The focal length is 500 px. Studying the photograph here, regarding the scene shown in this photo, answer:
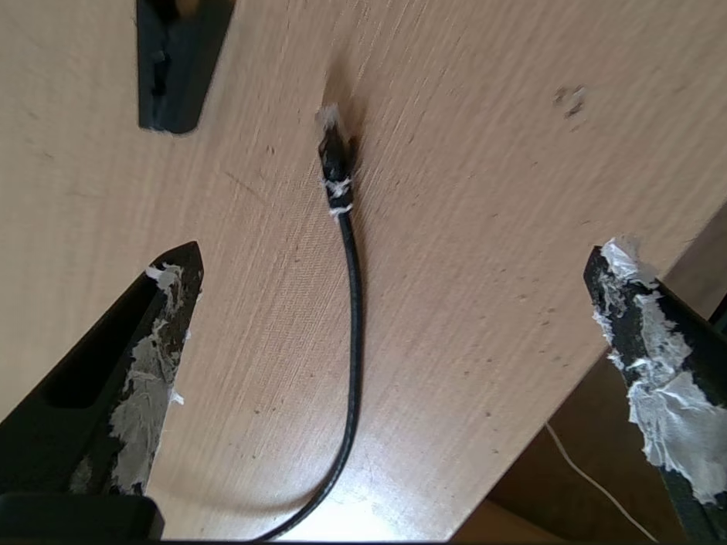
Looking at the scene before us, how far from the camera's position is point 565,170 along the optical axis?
20.7 cm

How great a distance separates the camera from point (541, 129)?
0.203 m

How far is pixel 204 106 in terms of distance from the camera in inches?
9.10

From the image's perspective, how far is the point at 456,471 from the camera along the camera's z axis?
27.9cm

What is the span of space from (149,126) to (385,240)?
121 mm

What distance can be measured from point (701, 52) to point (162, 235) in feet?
0.818

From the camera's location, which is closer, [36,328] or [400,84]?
[400,84]

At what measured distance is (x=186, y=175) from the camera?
249 mm

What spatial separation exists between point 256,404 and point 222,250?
97mm

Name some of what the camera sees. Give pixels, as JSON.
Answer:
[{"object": "ethernet cable", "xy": [356, 306]}]

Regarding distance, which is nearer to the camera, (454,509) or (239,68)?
(239,68)

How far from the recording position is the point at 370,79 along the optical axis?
0.211m

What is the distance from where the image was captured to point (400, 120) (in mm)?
214

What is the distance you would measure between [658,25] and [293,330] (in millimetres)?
205

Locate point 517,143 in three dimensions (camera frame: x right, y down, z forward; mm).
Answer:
(62, -52, 208)

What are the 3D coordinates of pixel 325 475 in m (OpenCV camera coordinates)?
(-0.024, 0.125, 0.305)

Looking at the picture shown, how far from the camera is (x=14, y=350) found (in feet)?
1.097
